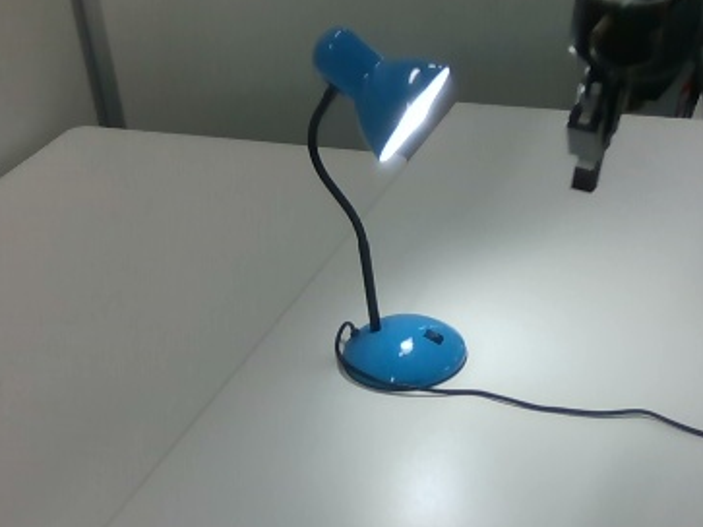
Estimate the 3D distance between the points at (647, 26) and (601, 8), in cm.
4.0
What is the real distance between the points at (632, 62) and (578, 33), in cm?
5.1
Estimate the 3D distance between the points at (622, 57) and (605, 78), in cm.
2.2
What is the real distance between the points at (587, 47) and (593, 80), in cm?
2.7
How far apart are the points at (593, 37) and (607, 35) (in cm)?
1.2
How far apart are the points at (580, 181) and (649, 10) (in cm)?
16.4
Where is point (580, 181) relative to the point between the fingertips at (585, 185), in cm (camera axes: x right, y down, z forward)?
-0.8, 0.0, -1.6
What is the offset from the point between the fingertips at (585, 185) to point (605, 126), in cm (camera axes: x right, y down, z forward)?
0.7, -3.8, -5.9
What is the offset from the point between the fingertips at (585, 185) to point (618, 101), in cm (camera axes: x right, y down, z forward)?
1.4, -5.4, -7.9
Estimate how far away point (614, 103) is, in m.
1.00
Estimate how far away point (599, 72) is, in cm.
96.9
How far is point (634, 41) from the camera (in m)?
0.95
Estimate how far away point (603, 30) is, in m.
0.95
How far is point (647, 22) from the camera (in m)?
0.94
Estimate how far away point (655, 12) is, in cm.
94.6
